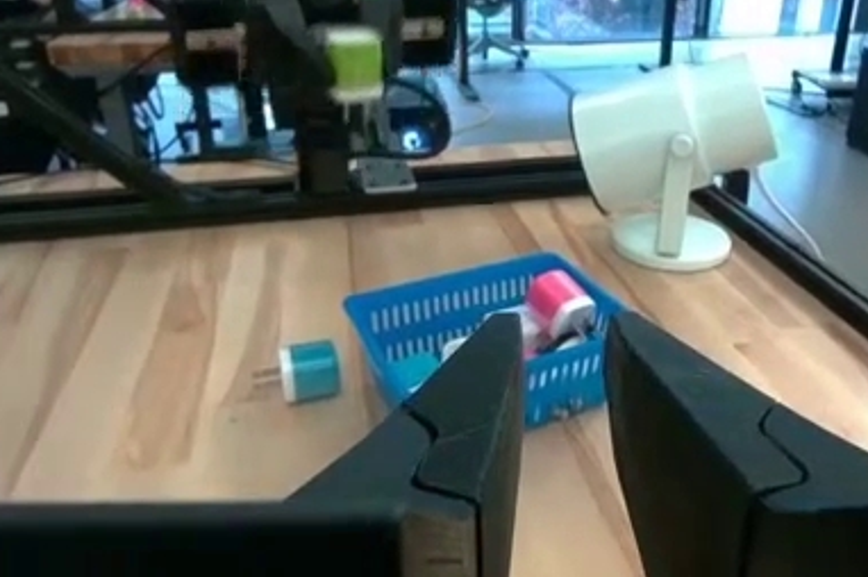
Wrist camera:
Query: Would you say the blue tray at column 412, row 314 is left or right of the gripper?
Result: Left.
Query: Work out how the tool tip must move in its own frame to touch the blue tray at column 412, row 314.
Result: Left by 7.1 cm, then down by 16.1 cm, then forward by 32.1 cm.
